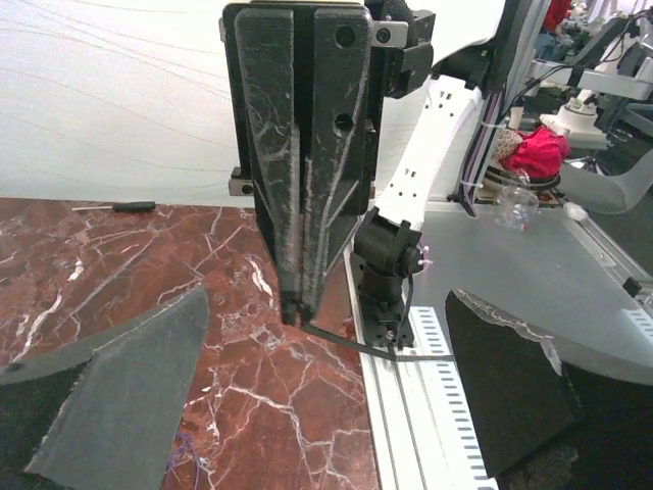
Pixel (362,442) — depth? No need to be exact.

It's 442 millimeters away.

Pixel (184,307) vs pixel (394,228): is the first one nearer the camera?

Yes

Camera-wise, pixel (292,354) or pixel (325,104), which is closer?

Pixel (325,104) is the nearer one.

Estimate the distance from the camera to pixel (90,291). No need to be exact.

Depth: 576 millimeters.

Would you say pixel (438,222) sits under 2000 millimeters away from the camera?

Yes

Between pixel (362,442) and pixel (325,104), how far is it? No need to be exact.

About 398 millimeters apart.

